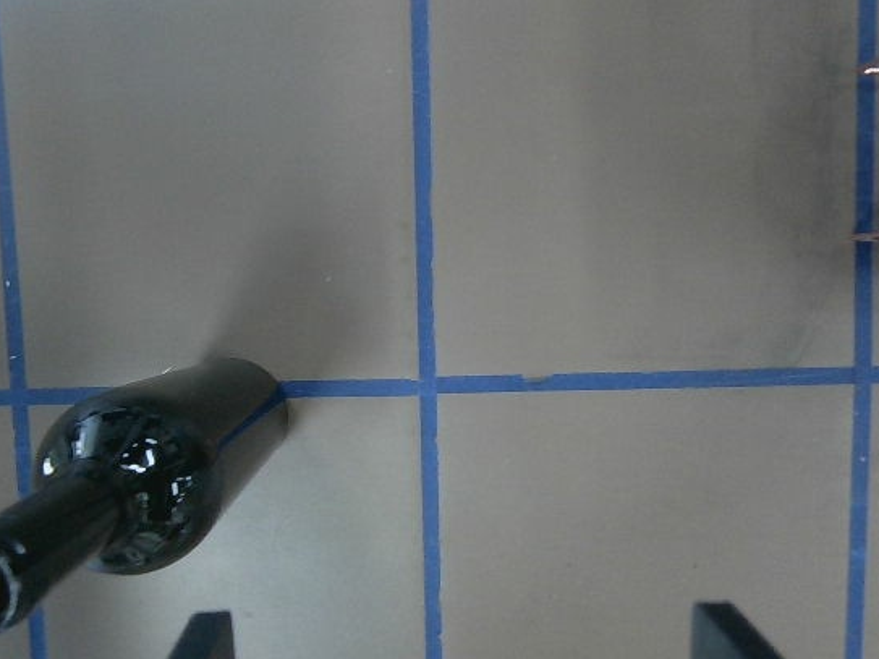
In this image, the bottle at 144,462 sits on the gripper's left.
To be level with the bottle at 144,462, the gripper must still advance 108 mm.
